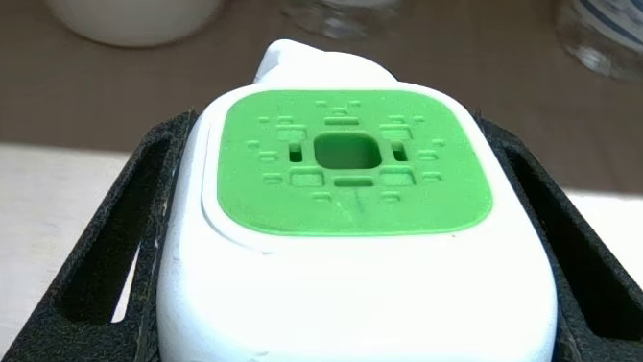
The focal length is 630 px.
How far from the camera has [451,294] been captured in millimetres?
78

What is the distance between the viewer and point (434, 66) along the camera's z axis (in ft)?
1.037

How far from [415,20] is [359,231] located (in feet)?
0.909

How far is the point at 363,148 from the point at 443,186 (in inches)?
0.57

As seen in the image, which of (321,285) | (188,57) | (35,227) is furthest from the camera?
(188,57)

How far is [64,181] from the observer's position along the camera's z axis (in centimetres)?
23.6

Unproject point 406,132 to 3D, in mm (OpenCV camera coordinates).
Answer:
(13, -8, 97)

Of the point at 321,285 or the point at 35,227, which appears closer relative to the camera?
the point at 321,285

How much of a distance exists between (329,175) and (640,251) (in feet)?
0.724

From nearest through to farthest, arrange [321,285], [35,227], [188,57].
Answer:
[321,285], [35,227], [188,57]

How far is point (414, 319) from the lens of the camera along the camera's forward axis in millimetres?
76

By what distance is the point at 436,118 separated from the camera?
0.100 meters

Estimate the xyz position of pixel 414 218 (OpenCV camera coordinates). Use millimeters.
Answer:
(12, 5, 83)

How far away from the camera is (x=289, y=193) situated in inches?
3.36

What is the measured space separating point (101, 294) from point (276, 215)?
0.102 feet

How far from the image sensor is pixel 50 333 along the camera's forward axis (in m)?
0.078

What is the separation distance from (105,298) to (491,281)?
0.055 metres

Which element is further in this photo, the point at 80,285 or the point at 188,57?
the point at 188,57

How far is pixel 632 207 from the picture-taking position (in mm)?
279

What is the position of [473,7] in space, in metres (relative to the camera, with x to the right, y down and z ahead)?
(0.085, -0.098, 0.354)

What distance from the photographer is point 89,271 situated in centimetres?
9.1

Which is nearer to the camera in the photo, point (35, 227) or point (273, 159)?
point (273, 159)

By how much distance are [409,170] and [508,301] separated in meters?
0.022
